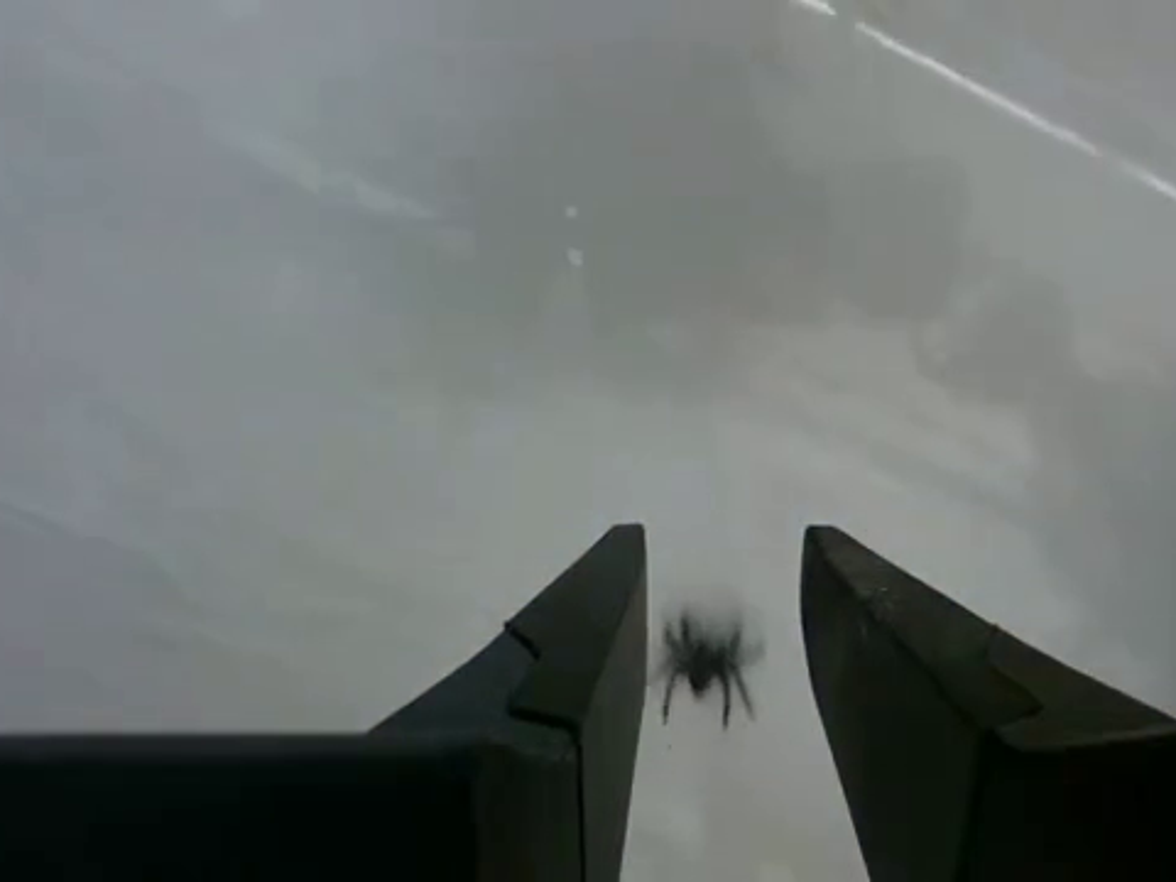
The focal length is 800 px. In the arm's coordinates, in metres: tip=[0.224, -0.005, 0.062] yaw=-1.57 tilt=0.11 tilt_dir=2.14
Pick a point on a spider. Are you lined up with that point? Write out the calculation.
Spider: pixel (709, 662)
Going straight down, the gripper lands at: (749, 396)
Gap right in the picture ~ -0.006 m
Gap up in the picture ~ -0.071 m
Picture right, in the arm's axes = (cos(yaw), sin(yaw)) = (cos(-1.57), sin(-1.57)) = (0.001, -1.000)
Picture up, in the arm's axes = (-sin(yaw), cos(yaw)) = (1.000, 0.001)
Move = gap right * picture right + gap up * picture up = -0.006 * (0.001, -1.000) + (-0.071) * (1.000, 0.001) = (-0.071, 0.006) m
Goal = tip + move = (0.224, -0.005) + (-0.071, 0.006) = (0.153, 0.001) m
Distance to move = sqrt((-0.071)**2 + 0.006**2) = 0.071 m
Lined up (within 0.02 m)? 0.071 >= 0.02, so no
